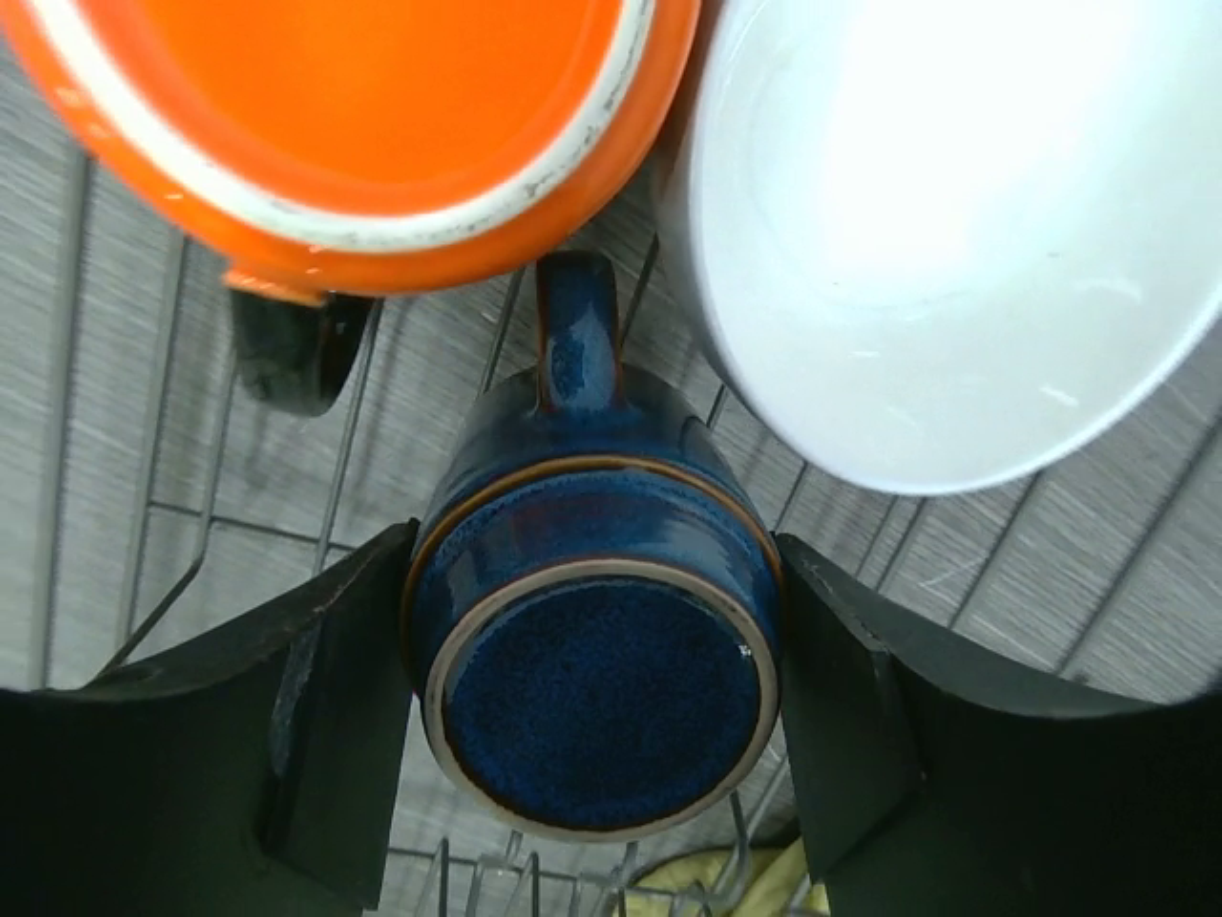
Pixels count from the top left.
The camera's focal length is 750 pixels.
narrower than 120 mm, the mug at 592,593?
yep
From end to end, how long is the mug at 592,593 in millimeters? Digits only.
100
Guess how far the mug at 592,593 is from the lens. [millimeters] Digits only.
103
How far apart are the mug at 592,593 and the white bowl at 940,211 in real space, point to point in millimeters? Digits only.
81
